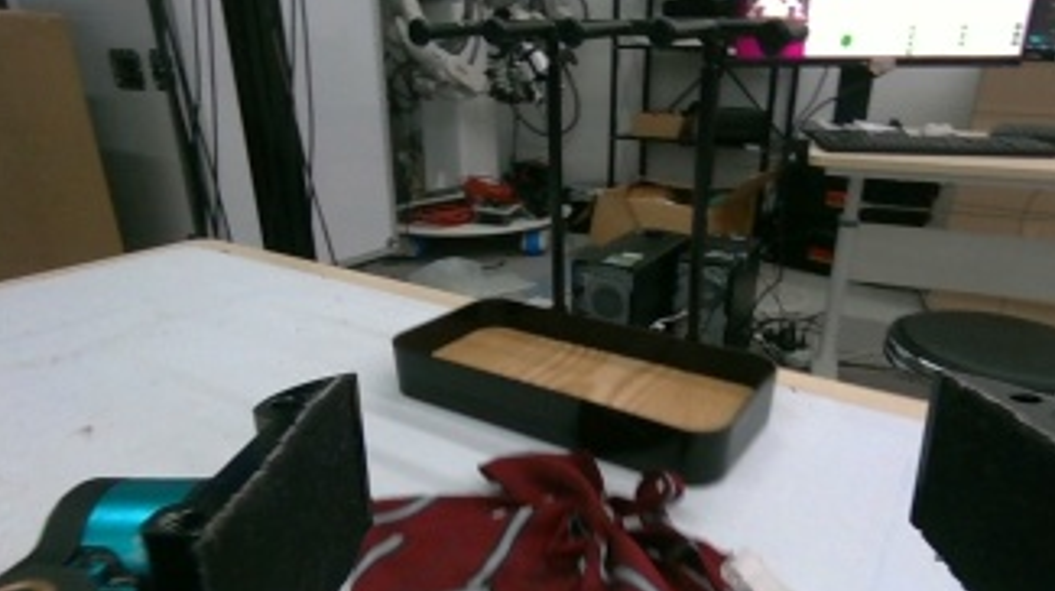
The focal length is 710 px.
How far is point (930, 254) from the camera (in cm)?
173.8
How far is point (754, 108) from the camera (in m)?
2.869
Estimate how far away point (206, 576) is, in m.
0.062
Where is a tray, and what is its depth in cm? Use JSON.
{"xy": [595, 427], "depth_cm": 33.2}
